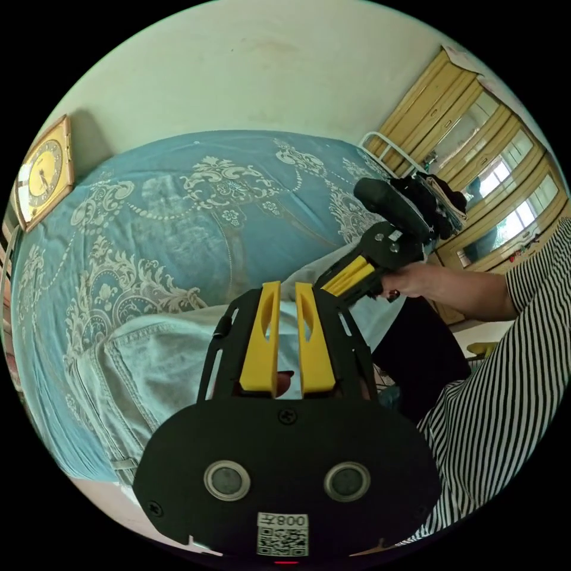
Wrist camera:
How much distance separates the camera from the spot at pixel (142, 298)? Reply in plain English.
That's 30 cm.
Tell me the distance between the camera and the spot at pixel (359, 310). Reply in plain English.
About 46 cm from the camera.
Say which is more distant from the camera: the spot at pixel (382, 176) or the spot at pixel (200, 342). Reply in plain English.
That's the spot at pixel (382, 176).
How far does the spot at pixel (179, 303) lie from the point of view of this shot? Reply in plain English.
Around 33 cm.
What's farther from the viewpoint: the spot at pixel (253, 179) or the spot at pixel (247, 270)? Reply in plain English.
I think the spot at pixel (253, 179).
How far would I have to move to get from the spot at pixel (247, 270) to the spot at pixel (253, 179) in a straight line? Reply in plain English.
Somewhere around 39 cm.
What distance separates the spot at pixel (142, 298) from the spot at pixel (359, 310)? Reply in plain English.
The distance is about 56 cm.
